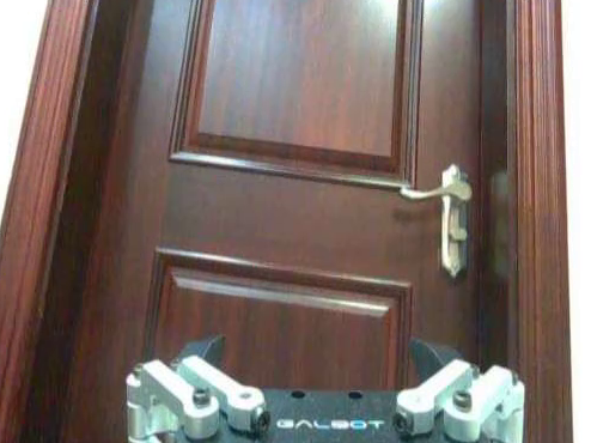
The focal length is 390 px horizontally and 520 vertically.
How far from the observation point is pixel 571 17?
61.5cm

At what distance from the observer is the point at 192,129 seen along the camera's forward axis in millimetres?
725

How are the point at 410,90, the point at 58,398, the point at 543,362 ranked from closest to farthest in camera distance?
the point at 543,362 → the point at 58,398 → the point at 410,90

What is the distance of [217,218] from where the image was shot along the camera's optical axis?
2.281ft

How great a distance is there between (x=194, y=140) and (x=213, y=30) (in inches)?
6.76

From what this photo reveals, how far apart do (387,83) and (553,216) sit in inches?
12.65

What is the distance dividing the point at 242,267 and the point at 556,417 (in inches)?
19.34

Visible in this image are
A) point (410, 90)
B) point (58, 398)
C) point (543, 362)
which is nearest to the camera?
point (543, 362)

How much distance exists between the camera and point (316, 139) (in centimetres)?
71.2

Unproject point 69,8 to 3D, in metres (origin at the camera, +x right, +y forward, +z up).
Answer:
(-0.382, 0.658, 0.270)

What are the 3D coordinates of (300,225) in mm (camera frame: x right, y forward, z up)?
(10, 687, -5)

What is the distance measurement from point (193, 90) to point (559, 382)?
689 mm

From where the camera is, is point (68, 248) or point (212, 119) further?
point (212, 119)

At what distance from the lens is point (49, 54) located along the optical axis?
2.112 ft

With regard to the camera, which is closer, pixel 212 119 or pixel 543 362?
pixel 543 362

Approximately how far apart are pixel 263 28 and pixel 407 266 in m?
0.431

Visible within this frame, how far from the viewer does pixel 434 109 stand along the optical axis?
2.333 ft

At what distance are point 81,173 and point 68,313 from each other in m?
0.175

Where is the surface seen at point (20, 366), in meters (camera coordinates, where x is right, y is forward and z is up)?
(-0.394, 0.560, -0.156)

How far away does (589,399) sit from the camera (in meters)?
0.496

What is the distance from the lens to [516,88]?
60.9 centimetres

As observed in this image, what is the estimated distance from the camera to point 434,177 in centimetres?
69.1

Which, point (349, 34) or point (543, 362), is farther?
point (349, 34)
